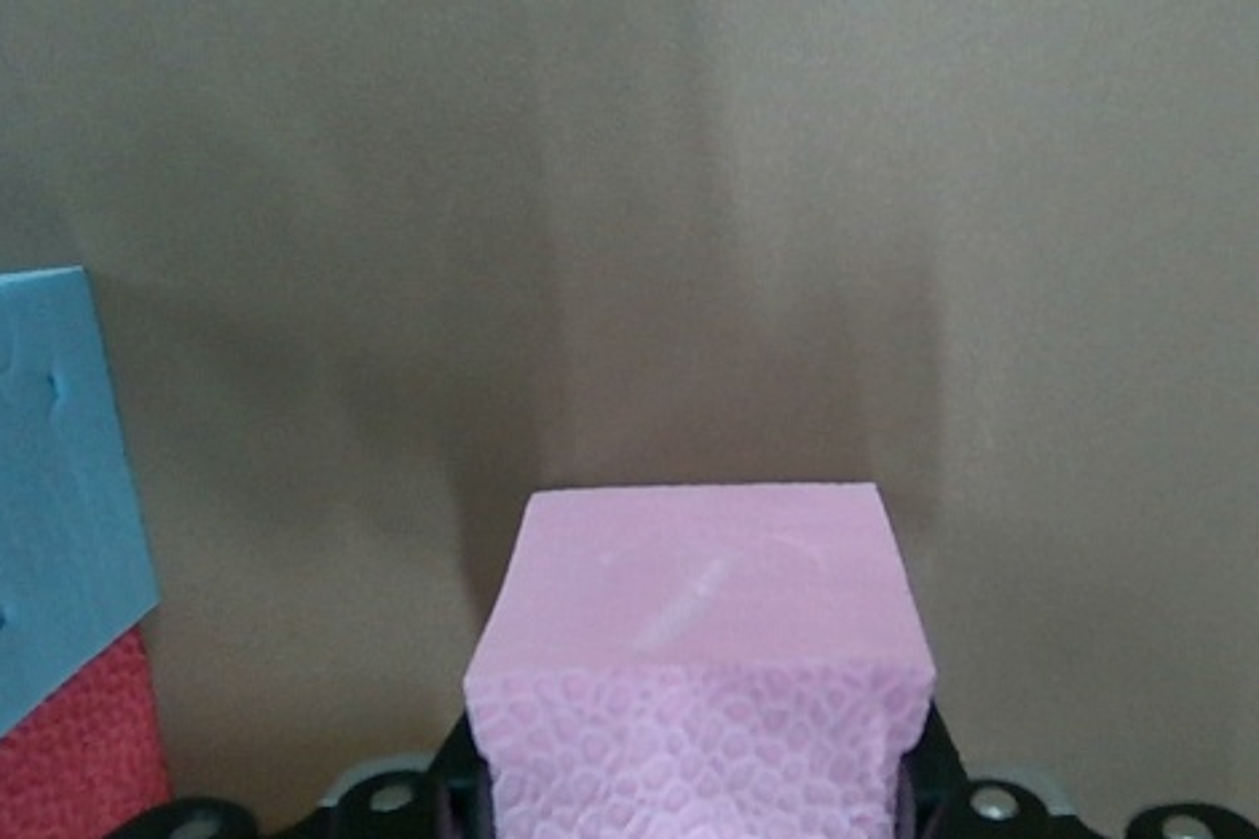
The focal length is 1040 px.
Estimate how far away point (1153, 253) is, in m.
0.178
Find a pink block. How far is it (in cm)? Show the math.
Pixel: (703, 666)
Edge pixels: (479, 740), (918, 731)
Size in pixels = √((918 - 479)² + (740 - 731)²) = 439 px
Actual size ≈ 5.4 cm
Depth = focal length · actual size / size in pixels = 1040 · 5.4 / 439 = 12.8 cm
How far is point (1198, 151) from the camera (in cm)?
17.5
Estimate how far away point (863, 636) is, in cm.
13.0
